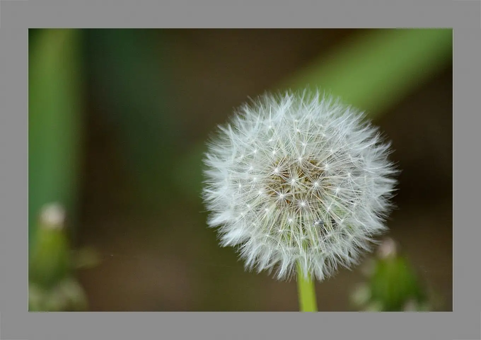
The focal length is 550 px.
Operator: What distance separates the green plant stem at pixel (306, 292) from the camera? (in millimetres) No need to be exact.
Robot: Approx. 138 millimetres.
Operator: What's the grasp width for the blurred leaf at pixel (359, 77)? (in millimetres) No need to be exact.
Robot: Approx. 21 millimetres.
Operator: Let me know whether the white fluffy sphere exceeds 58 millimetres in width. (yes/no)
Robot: No.
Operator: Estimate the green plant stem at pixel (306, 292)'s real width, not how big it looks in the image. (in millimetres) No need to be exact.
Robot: Approx. 4 millimetres.
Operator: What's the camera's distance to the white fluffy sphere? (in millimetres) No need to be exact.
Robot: Approx. 122 millimetres.
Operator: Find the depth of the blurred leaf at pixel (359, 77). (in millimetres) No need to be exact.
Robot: Approx. 155 millimetres.
